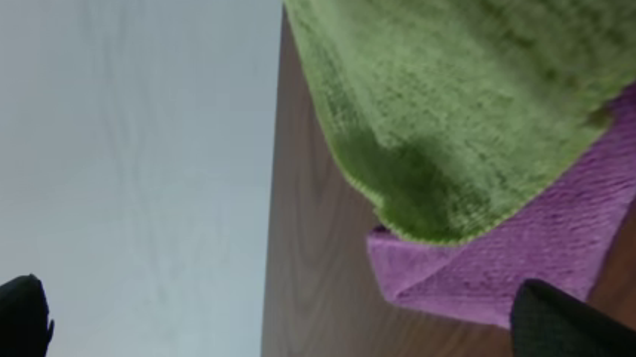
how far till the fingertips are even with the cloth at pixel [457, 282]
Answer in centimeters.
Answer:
5.9 cm
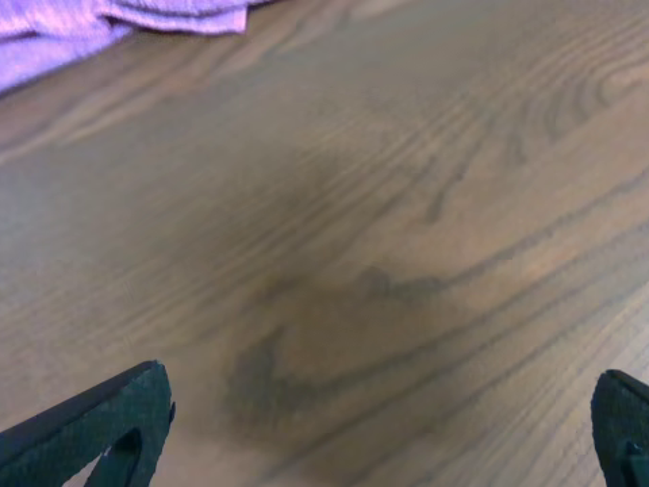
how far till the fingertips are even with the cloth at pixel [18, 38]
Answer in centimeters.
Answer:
23.7 cm
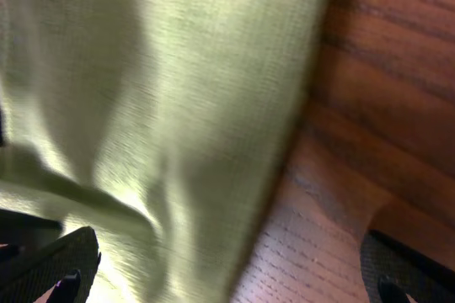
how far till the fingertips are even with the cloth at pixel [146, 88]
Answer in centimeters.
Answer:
4.6 cm
